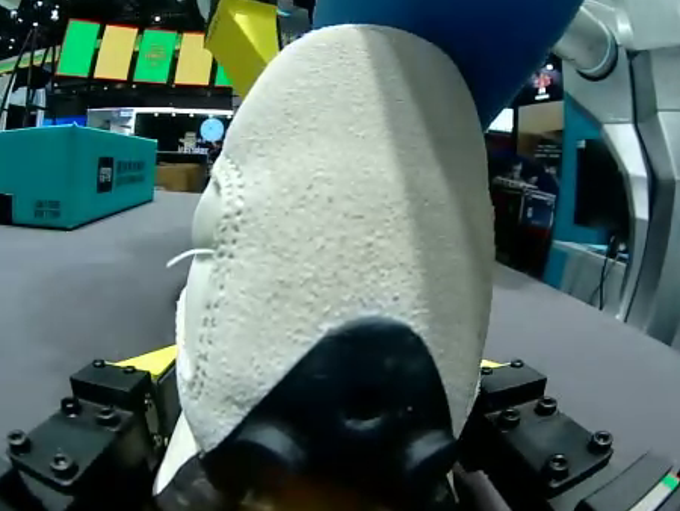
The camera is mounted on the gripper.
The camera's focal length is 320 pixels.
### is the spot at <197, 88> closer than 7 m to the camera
Yes.

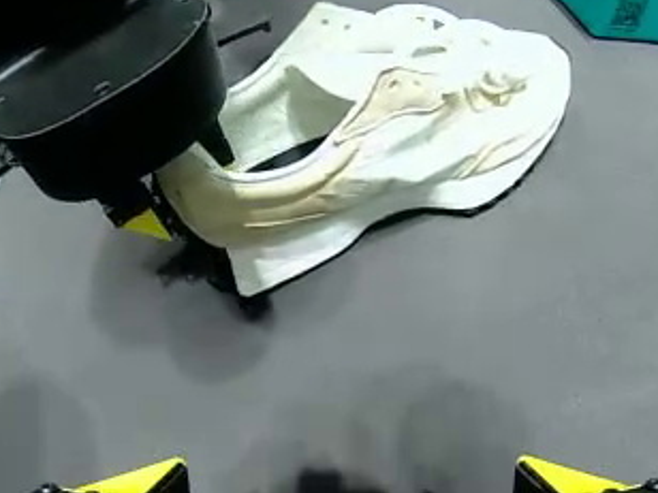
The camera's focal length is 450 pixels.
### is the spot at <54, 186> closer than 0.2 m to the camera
Yes.

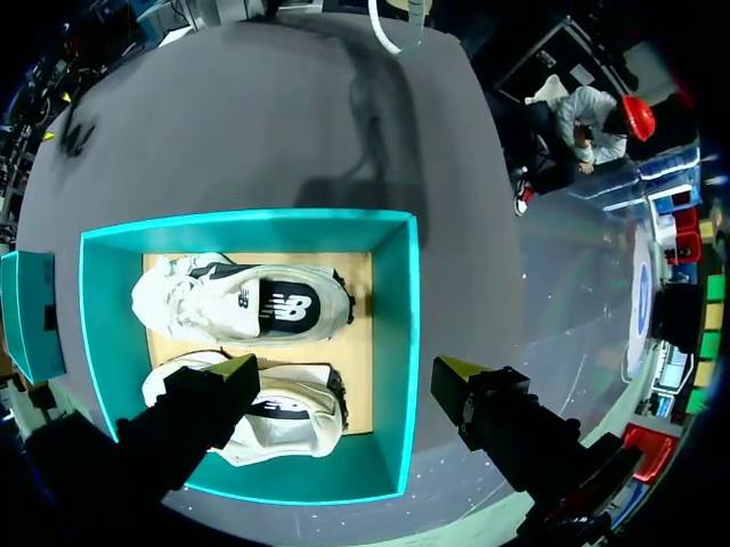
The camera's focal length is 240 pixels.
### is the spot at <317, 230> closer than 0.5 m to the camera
Yes.

